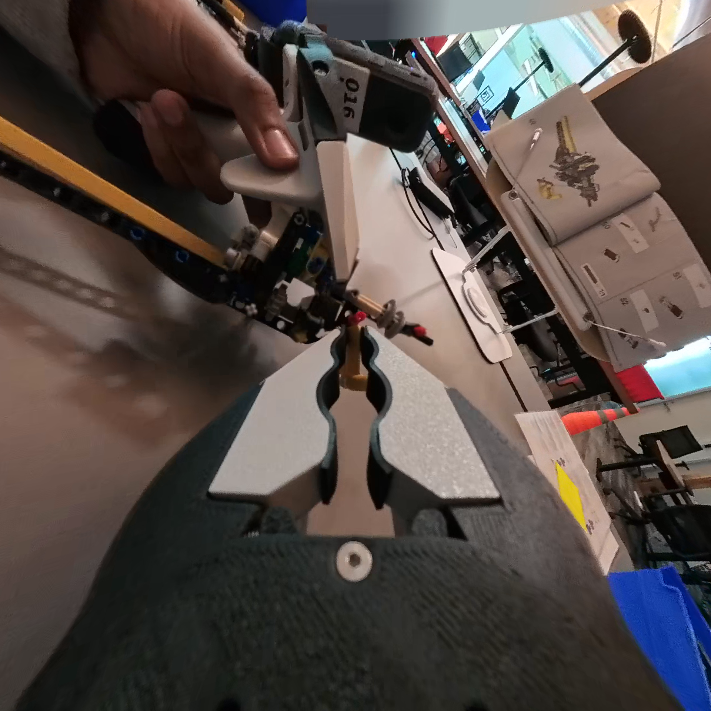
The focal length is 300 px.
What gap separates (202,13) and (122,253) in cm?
12.1

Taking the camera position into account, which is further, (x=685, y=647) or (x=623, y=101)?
(x=623, y=101)

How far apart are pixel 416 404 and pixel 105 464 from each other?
124 mm

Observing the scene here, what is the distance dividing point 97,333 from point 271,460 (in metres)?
0.121

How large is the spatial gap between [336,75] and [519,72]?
695.5cm

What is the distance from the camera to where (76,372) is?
124 millimetres

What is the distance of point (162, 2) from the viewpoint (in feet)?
0.446

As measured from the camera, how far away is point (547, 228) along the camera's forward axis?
1.254ft

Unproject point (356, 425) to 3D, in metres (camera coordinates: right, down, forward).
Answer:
(0.000, 0.052, 0.221)

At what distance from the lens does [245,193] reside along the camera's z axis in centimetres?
13.8

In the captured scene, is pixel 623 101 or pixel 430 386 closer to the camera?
pixel 430 386

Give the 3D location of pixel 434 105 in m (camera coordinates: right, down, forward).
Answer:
(0.054, -0.170, 0.203)

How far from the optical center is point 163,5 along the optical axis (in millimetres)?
136

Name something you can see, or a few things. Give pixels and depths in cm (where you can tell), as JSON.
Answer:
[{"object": "red pin", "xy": [359, 316], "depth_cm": 14.4}, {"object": "small yellow connector", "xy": [353, 365], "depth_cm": 14.6}, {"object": "lego model", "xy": [292, 284]}]

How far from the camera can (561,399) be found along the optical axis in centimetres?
178.3

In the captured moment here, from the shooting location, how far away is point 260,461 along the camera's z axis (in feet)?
0.233

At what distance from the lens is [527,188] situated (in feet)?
1.300

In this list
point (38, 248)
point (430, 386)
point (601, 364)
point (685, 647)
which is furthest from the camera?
point (601, 364)
